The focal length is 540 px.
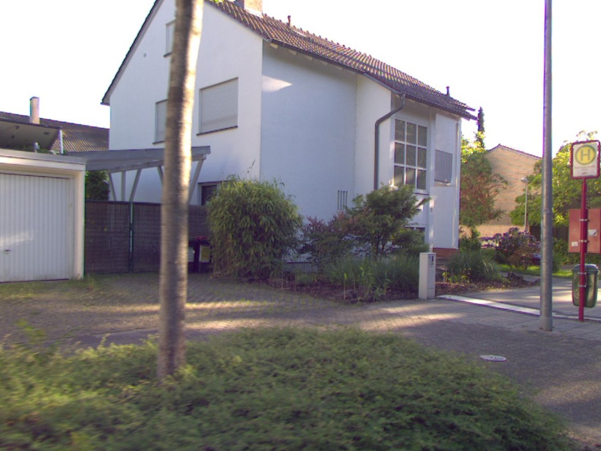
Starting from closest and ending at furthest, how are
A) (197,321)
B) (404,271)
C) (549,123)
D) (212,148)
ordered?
1. (197,321)
2. (549,123)
3. (404,271)
4. (212,148)

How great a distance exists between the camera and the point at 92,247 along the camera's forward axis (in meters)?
12.5

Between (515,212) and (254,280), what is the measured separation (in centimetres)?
2504

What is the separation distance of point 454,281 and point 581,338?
18.4 feet

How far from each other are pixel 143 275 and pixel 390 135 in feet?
28.6

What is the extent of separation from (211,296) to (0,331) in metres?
4.10

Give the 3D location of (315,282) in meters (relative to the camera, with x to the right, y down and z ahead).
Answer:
(0.33, 1.21, 11.88)

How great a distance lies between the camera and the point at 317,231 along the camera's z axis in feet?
44.1

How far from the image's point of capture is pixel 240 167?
611 inches

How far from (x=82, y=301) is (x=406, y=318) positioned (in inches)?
210

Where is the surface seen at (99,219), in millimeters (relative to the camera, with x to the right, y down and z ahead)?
(-4771, -134, 12652)

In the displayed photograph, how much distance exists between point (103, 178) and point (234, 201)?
1117cm

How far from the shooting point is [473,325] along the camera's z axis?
27.8 feet

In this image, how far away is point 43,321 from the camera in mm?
7040

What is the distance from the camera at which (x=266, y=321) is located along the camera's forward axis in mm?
7921

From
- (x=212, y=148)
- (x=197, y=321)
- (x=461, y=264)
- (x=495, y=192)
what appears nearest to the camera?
(x=197, y=321)

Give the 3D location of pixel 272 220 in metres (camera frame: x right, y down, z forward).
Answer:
(-0.67, -0.11, 12.79)

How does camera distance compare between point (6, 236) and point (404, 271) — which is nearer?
point (6, 236)

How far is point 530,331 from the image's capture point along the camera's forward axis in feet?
27.2

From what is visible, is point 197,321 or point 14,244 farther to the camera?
point 14,244

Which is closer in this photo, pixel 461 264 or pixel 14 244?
pixel 14 244

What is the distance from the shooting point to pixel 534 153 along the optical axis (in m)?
35.8

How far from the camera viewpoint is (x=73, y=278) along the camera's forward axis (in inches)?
428
